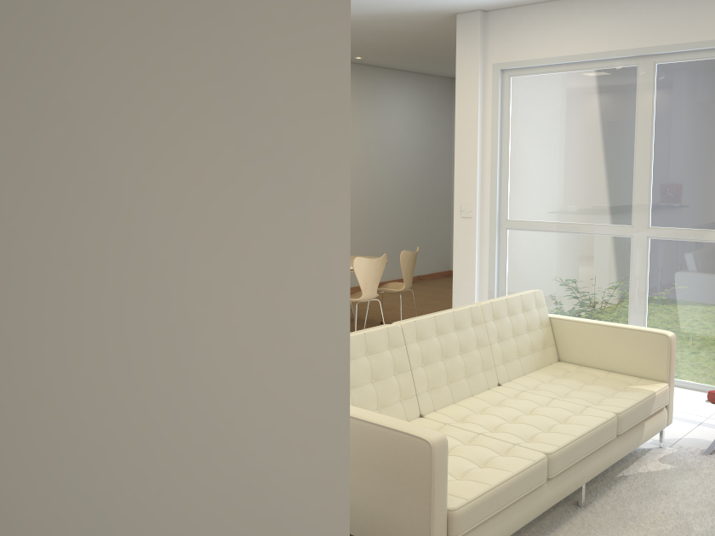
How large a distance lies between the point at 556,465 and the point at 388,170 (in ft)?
25.5

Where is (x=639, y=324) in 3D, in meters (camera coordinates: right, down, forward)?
(2.33, 0.46, 6.31)

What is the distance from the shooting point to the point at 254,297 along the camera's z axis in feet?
0.73

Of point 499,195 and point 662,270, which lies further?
point 499,195

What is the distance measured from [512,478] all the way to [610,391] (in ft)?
4.92

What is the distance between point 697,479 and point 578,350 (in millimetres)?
1072

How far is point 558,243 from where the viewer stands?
6.72 meters

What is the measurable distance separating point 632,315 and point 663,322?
9.7 inches

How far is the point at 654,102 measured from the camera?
6048 mm

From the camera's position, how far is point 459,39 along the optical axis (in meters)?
6.99

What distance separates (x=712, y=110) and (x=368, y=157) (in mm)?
5468

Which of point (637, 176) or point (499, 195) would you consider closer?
point (637, 176)

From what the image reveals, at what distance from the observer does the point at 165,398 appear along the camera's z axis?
0.20 metres

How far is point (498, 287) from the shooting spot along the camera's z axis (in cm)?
716

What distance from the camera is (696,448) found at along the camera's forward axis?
4.78 meters

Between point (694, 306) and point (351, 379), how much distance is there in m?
3.59

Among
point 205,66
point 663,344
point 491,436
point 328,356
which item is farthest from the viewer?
point 663,344

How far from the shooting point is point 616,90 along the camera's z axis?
6243 mm

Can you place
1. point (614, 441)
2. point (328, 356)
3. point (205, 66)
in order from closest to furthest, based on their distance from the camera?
point (205, 66) → point (328, 356) → point (614, 441)

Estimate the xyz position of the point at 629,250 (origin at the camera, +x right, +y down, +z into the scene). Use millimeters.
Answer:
(2253, -147, 6311)

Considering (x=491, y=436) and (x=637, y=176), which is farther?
(x=637, y=176)

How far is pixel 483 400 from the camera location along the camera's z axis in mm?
4286

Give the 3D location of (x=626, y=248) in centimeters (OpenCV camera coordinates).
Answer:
(223, -16, 633)
